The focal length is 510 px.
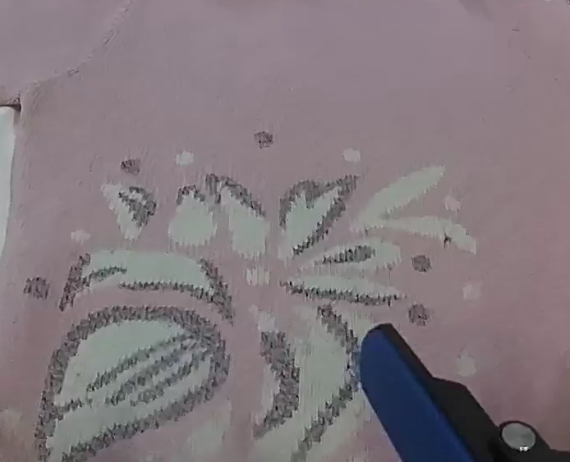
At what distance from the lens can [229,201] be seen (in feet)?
0.927

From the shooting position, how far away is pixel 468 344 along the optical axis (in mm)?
256

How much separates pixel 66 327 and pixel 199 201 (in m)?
0.102

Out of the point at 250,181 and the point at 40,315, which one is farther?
the point at 250,181

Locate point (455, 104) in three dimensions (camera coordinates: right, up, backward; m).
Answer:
(0.130, 0.088, -0.350)

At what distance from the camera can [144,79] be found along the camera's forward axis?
1.056 feet

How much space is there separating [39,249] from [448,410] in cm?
22.2

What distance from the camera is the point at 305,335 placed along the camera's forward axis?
0.247m

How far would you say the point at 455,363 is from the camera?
0.249 meters

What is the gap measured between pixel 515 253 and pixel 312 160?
5.54 inches

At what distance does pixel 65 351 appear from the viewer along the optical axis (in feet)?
0.708

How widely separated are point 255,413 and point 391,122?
0.208 meters

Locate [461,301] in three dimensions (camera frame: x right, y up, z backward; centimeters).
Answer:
(10.0, -3.9, -26.8)

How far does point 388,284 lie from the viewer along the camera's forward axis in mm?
268

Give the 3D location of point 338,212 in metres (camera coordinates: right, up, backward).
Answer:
(0.031, 0.010, -0.289)

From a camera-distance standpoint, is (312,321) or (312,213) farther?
(312,213)

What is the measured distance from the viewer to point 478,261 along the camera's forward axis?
283 mm

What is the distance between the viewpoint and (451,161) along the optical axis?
32.1 cm

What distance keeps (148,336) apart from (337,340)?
0.306 ft

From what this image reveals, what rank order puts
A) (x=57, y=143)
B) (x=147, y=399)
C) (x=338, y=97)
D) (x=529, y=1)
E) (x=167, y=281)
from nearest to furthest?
(x=147, y=399) → (x=167, y=281) → (x=57, y=143) → (x=338, y=97) → (x=529, y=1)

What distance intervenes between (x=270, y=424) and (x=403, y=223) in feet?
0.448

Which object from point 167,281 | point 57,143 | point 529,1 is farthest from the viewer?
point 529,1

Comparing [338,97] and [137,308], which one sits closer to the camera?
[137,308]
